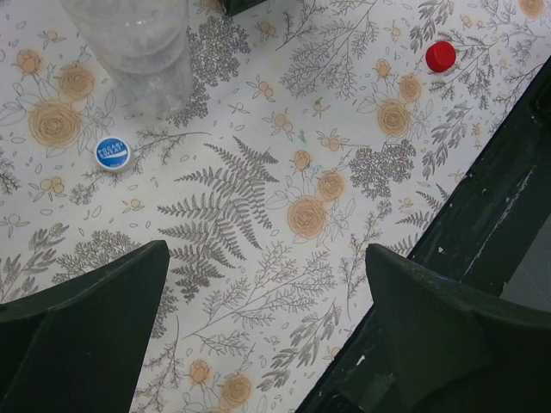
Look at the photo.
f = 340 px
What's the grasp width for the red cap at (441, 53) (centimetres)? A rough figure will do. 3 cm wide.
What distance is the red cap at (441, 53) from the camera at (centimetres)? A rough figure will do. 37 cm from the camera.
